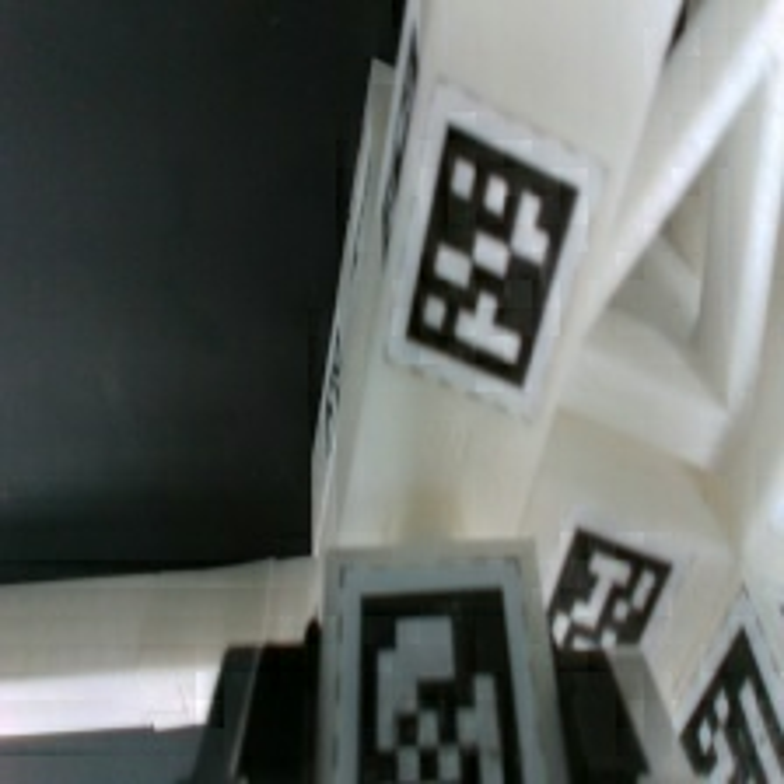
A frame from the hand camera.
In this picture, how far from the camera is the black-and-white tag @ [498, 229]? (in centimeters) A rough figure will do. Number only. 8
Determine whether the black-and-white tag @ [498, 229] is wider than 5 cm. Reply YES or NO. NO.
